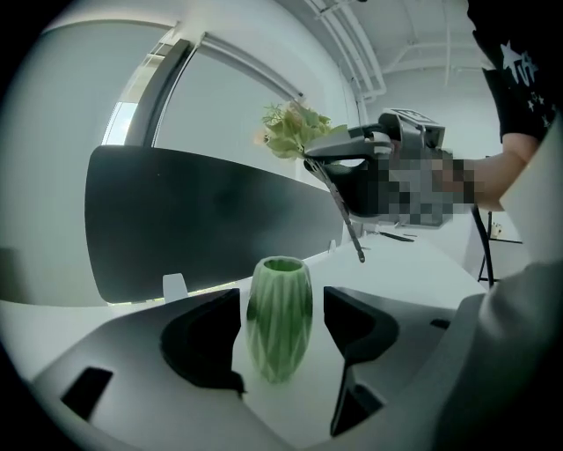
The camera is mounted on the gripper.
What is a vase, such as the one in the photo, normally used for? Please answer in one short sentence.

It is normally used for holding and displaying flowers.

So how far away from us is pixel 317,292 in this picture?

approx. 10.1 inches

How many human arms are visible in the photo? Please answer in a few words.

One arm

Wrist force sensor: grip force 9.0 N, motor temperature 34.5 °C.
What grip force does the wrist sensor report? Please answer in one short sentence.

The reported grip force is 9.0 N.

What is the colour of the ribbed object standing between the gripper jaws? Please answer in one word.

Green

